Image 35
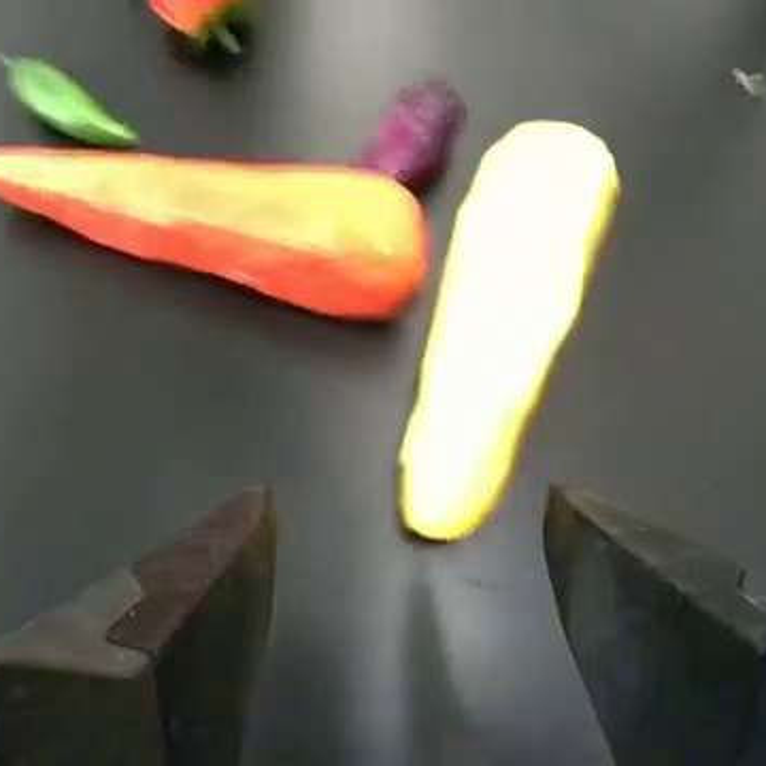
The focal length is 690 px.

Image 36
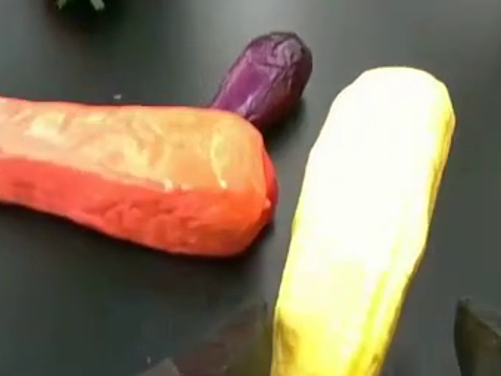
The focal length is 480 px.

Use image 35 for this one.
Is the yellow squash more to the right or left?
right
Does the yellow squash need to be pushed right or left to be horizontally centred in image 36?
left
